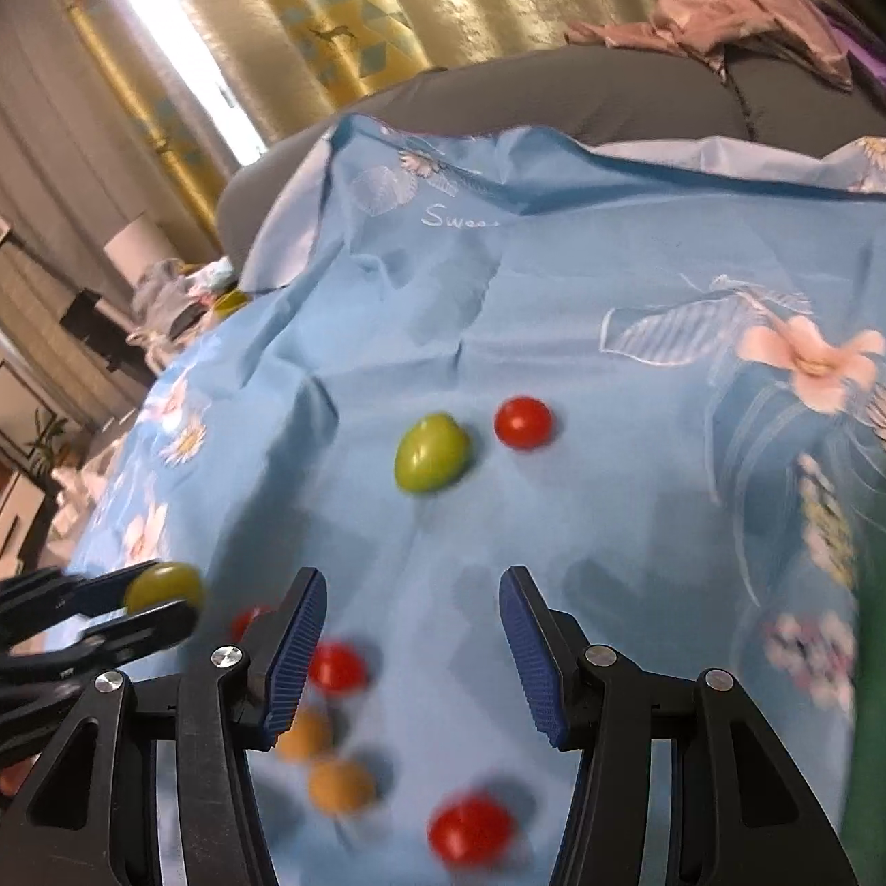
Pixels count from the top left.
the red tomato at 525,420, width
0.029 m
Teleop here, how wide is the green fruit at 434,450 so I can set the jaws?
0.042 m
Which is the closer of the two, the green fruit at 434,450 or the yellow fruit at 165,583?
the yellow fruit
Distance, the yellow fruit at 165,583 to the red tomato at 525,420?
0.181 m
